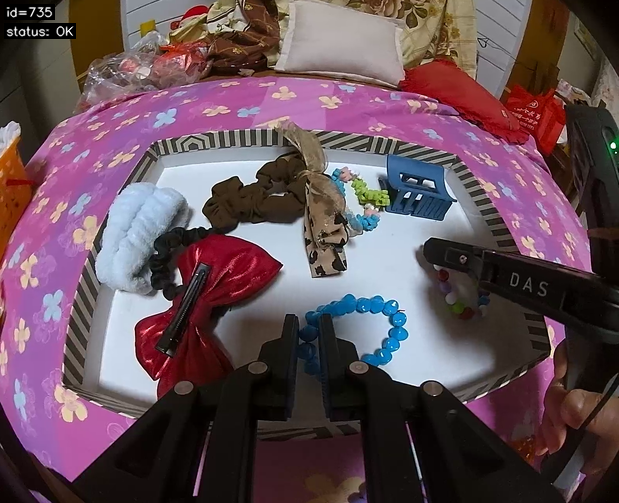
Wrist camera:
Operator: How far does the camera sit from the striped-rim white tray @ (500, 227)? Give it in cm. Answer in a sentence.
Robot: The striped-rim white tray @ (500, 227) appears at a camera distance of 16.7 centimetres.
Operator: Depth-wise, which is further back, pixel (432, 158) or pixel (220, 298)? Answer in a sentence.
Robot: Checking pixel (432, 158) against pixel (220, 298), the farther from the camera turns out to be pixel (432, 158).
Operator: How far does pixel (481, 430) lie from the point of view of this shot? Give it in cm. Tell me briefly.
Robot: Pixel (481, 430) appears at a camera distance of 3.9 centimetres.
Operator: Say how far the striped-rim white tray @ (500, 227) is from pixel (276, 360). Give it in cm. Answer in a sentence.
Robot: The distance of the striped-rim white tray @ (500, 227) from pixel (276, 360) is about 21.6 centimetres.
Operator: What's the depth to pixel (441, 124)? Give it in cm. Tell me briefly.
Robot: The camera sees pixel (441, 124) at a depth of 36.8 centimetres.
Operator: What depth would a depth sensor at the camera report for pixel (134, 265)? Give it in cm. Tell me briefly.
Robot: From the lens, pixel (134, 265) is about 11.7 centimetres away.
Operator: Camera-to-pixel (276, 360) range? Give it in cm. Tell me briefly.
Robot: The picture puts pixel (276, 360) at a depth of 8.4 centimetres.
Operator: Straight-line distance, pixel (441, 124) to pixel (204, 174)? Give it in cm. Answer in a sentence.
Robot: Pixel (204, 174) lies at a distance from pixel (441, 124) of about 42.9 centimetres.
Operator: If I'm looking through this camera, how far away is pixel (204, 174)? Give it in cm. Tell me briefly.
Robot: Pixel (204, 174) has a depth from the camera of 20.6 centimetres.
